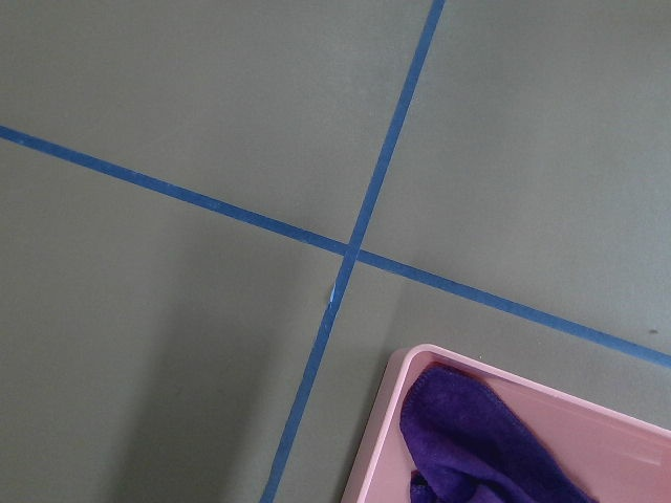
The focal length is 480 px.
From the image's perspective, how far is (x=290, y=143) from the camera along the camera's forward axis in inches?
16.19

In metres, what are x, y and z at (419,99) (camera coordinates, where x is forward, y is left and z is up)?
(0.421, -0.072, 0.131)

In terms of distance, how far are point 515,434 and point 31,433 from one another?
379mm

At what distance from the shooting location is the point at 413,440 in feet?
1.215

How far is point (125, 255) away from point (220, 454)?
0.177 m

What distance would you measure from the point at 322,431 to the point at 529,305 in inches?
7.86

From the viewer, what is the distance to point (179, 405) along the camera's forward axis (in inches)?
15.11

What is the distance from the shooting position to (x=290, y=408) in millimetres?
387

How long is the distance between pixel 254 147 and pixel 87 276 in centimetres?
17.1

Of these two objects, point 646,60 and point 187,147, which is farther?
point 646,60

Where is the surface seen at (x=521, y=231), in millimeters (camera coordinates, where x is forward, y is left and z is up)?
(412, -157, 16)

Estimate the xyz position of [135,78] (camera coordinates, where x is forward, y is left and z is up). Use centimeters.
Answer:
(41.1, 17.1, 14.6)

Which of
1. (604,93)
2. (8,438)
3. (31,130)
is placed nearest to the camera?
(8,438)

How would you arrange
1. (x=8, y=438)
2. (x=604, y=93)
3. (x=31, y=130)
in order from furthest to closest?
1. (x=604, y=93)
2. (x=31, y=130)
3. (x=8, y=438)

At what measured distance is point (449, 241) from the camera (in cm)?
40.8

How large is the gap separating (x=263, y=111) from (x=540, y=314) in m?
0.289

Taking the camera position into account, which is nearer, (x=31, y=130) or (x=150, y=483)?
(x=150, y=483)

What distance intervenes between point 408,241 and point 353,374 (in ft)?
0.388

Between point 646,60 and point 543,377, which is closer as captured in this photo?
point 543,377

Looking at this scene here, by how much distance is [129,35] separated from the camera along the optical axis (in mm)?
415

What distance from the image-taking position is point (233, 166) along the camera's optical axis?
0.407 metres

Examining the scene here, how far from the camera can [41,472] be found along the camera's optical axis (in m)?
0.373

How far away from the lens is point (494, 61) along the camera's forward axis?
0.428 metres
